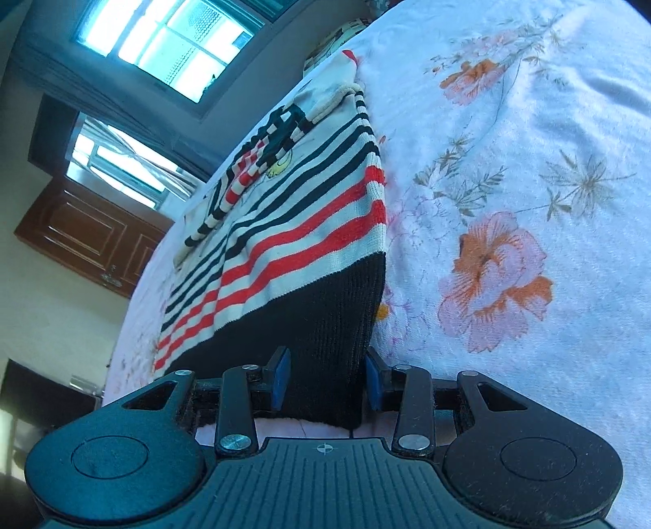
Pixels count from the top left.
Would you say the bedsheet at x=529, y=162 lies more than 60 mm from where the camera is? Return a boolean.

True

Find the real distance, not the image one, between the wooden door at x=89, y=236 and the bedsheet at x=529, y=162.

About 280.3 cm.

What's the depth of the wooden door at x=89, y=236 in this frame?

About 195.4 cm.

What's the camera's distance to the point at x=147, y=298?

About 69.9 cm.

